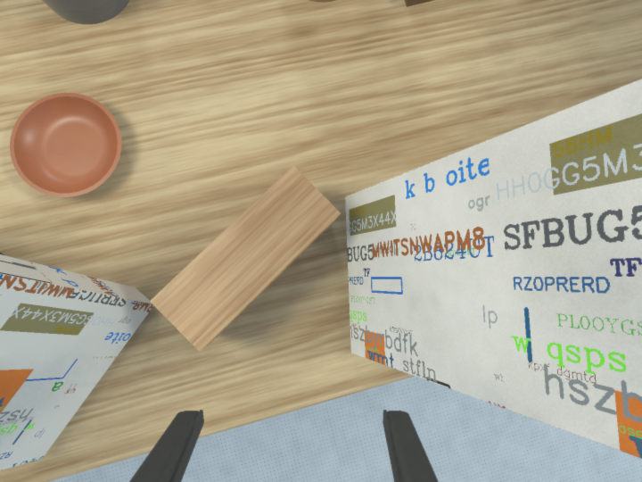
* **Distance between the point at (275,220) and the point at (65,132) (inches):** 7.4
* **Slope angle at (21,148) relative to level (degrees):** 50
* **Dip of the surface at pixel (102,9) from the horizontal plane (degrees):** 86
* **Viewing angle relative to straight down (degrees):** 6
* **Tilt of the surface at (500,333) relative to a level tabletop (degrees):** 70
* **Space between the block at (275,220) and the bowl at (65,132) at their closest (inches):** 3.8
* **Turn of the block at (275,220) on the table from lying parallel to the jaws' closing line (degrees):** 45
